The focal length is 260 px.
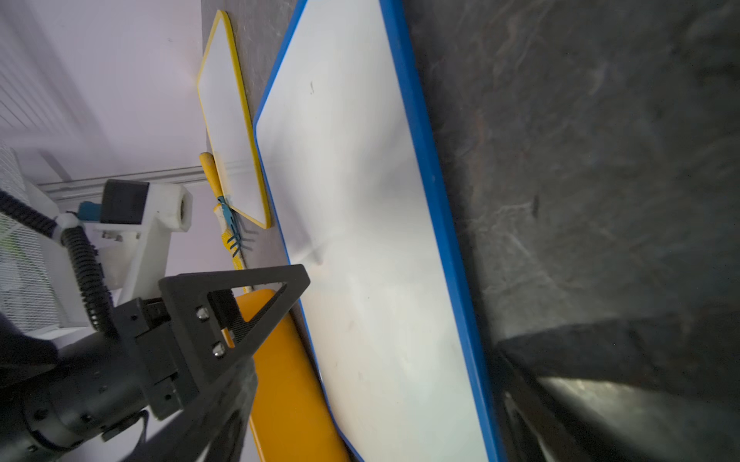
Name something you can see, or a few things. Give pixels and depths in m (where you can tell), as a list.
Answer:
- yellow-framed whiteboard (228, 119)
- blue-framed whiteboard (360, 200): 0.137 m
- orange-yellow storage box (289, 379): 0.272 m

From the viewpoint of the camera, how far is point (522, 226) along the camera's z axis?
0.250ft

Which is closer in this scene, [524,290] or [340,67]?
[524,290]

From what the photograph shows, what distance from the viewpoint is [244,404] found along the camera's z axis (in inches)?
3.58

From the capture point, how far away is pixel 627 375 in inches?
2.55

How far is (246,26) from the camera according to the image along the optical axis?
20.9 centimetres

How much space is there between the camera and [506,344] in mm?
90

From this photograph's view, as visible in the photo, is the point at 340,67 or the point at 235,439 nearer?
the point at 235,439

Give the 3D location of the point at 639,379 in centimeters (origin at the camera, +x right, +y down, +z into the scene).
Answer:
(6.5, 3.5, 6.3)

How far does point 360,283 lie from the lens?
0.16 m

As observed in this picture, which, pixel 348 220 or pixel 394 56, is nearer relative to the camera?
pixel 394 56

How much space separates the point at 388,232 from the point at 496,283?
0.172ft

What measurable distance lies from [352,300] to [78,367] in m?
0.15

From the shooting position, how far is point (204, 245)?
0.67 meters

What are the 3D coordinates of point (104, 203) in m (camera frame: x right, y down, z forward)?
(-0.166, -0.013, 0.161)

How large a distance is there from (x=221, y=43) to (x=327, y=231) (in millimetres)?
236

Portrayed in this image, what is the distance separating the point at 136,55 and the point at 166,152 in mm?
259

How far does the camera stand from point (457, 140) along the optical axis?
0.09 m
